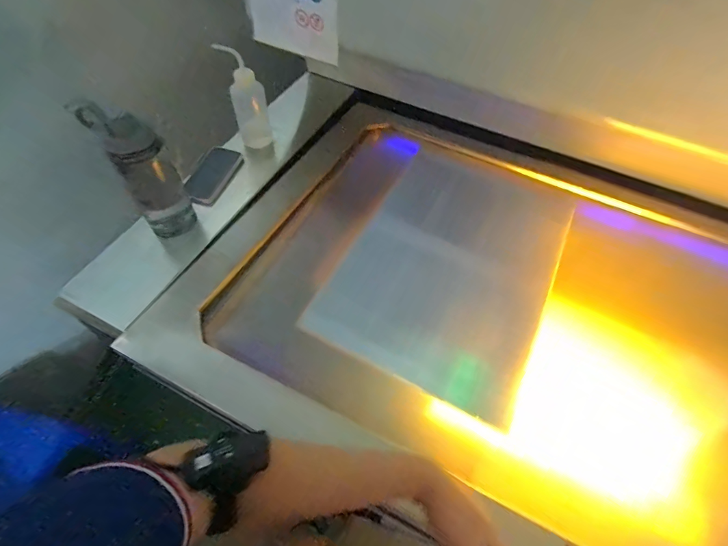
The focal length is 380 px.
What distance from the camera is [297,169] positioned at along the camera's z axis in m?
0.879

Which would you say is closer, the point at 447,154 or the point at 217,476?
the point at 217,476

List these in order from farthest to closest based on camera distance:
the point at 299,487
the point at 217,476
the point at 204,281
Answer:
the point at 204,281, the point at 299,487, the point at 217,476

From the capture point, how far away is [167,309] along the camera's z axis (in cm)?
64.1

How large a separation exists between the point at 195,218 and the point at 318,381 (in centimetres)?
42.1

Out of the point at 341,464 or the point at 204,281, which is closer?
the point at 341,464

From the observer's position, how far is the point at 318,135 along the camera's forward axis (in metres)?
0.973

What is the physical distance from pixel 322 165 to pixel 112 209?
0.491 m

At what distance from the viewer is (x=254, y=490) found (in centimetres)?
36.7

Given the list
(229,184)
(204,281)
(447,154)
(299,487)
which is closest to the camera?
(299,487)

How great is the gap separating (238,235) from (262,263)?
0.073m

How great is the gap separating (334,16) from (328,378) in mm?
698

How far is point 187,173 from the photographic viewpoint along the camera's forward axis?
32.42 inches

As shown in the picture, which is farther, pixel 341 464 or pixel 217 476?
pixel 341 464

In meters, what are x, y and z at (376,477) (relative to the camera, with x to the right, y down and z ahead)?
(0.014, 0.220, 0.412)

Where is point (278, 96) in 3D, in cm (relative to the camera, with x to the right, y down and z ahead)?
(-23.6, -48.6, 105.5)

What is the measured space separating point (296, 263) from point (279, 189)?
0.556ft

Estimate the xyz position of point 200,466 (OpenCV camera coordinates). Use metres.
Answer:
(-0.140, 0.167, 0.330)

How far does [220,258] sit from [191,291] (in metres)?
0.089

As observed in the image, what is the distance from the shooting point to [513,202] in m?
0.991

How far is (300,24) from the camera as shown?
0.787 m

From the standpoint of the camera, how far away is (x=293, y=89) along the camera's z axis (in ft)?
3.562

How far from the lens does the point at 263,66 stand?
0.986 metres
